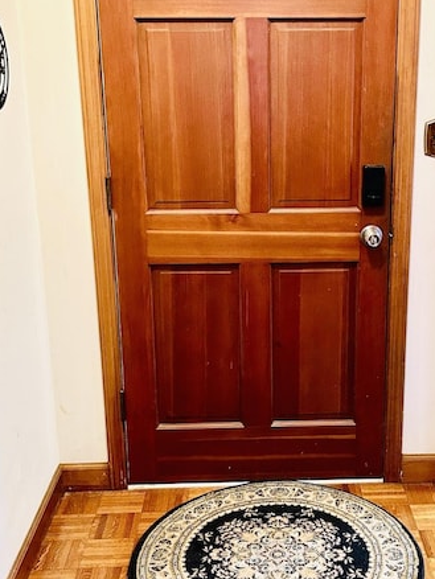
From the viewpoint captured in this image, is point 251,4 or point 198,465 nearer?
point 251,4

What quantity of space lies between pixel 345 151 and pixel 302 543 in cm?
124

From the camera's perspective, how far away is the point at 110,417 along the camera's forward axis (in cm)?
293

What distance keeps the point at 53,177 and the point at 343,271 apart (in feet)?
3.23

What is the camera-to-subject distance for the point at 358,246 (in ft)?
8.93

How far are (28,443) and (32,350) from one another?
0.28 m

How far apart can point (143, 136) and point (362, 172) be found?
0.71 meters

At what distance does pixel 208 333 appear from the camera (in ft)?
9.34

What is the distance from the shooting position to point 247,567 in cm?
251

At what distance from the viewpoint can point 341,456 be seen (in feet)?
9.67

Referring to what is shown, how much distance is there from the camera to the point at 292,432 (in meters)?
2.94

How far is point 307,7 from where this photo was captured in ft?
8.27

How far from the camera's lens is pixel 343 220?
2.70m

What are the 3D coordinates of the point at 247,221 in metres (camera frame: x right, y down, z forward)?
(0.10, -0.22, 2.72)

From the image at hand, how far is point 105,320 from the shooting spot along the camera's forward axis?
9.28 feet

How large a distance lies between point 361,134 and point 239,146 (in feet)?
1.27

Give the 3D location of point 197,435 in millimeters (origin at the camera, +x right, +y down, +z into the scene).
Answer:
(-66, 509, 2944)

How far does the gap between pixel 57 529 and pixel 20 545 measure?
28 cm

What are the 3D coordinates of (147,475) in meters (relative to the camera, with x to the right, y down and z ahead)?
(-0.24, 0.65, 3.00)
